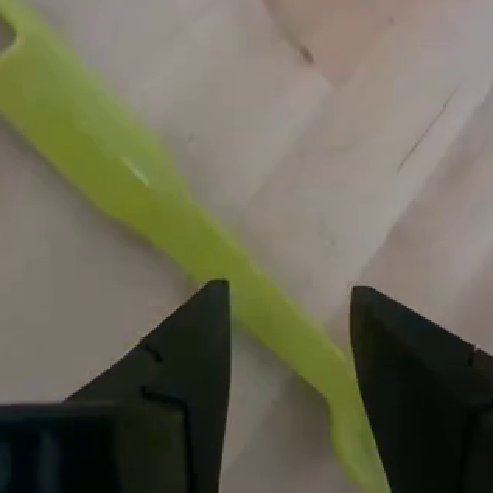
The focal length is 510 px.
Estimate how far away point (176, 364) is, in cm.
6.9
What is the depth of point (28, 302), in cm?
11.9
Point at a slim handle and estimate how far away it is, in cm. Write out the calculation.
Pixel: (94, 136)
Edge pixels: (108, 215), (168, 156)
Size in pixels = √((168 - 108)² + (215 - 156)²) = 84 px
Actual size ≈ 2.0 cm
Depth = focal length · actual size / size in pixels = 510 · 2.0 / 84 = 12.1 cm
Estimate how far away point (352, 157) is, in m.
0.15
